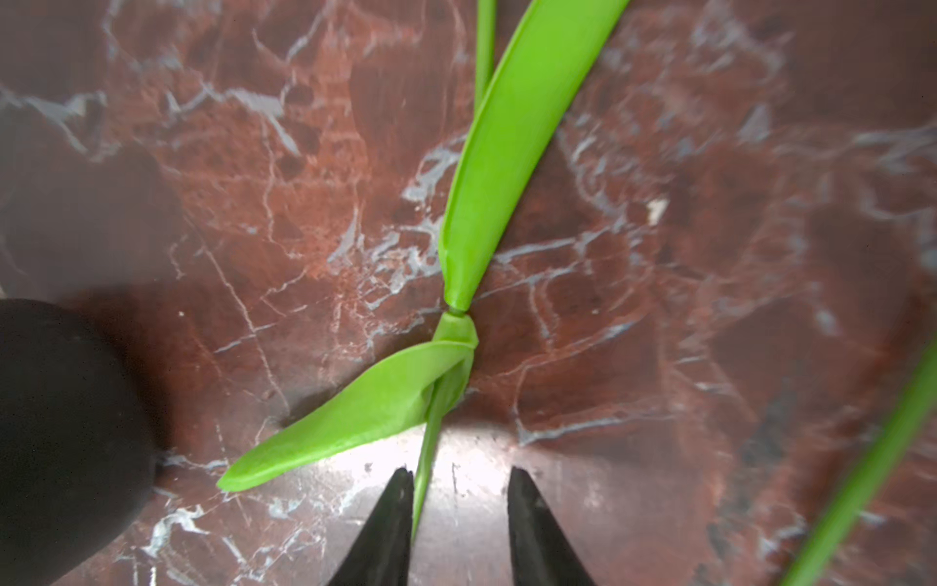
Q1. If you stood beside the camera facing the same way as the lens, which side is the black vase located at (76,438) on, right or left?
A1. left

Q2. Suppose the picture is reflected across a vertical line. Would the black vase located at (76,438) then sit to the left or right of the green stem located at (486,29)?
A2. right

